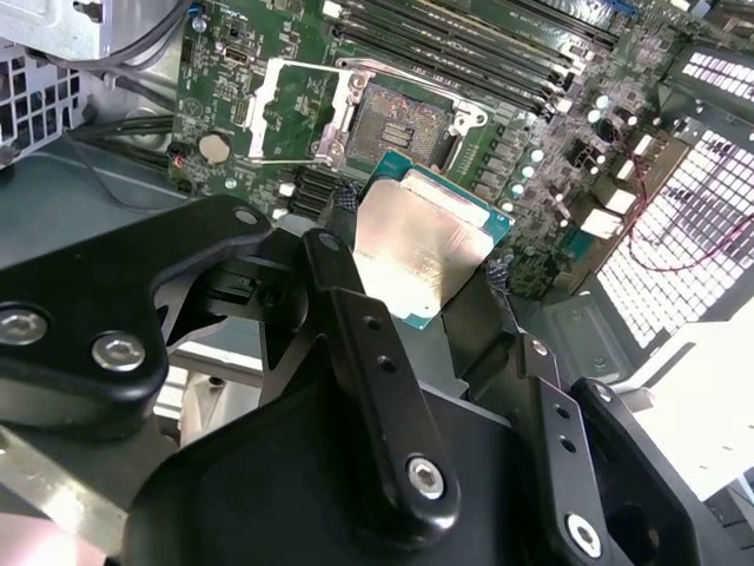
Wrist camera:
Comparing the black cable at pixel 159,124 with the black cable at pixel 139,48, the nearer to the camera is the black cable at pixel 139,48.
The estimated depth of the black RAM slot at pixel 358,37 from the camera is 275 millimetres.
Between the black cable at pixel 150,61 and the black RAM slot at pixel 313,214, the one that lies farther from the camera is the black RAM slot.
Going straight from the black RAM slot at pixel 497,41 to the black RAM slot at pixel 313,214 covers 164 millimetres.
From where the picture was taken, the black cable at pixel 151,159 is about 340 millimetres away.
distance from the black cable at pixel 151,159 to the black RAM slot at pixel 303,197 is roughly 116 millimetres
